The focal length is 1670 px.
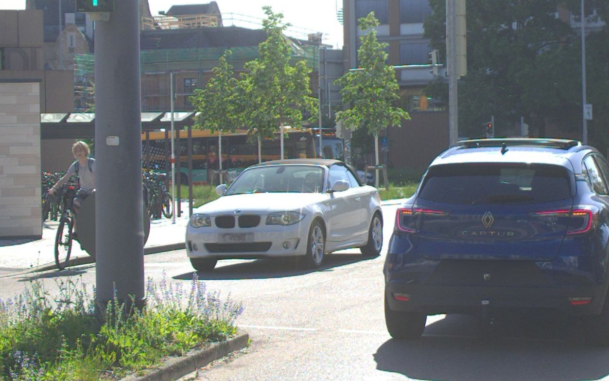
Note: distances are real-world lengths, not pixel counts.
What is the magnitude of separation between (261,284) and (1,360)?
871 centimetres

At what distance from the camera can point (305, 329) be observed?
14.0 metres

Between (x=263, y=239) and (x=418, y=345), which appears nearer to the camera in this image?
(x=418, y=345)

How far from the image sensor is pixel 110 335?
10990 millimetres

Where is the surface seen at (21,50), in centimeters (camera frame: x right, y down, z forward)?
(-1148, -562, 6770)

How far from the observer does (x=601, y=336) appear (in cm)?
1224

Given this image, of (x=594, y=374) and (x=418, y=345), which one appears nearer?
(x=594, y=374)

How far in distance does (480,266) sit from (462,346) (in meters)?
1.04

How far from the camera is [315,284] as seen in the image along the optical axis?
18551mm

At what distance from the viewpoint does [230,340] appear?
12.1 meters

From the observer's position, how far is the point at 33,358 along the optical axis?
10259 mm

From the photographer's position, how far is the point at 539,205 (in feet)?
40.2

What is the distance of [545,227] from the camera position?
12057 millimetres

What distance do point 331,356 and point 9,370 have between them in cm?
355

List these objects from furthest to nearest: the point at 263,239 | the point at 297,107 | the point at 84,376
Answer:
the point at 297,107 → the point at 263,239 → the point at 84,376

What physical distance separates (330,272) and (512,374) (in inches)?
367

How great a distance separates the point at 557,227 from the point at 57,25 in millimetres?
57464

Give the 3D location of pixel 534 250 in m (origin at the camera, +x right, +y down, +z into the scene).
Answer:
(1.67, 0.43, 12.07)

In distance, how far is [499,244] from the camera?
12141 millimetres

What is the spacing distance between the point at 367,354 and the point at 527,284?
130cm

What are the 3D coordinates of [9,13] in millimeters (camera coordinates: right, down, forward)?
(-11921, -7077, 67351)

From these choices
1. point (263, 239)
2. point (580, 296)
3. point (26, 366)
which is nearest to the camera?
point (26, 366)

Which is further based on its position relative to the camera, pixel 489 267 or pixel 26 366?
pixel 489 267
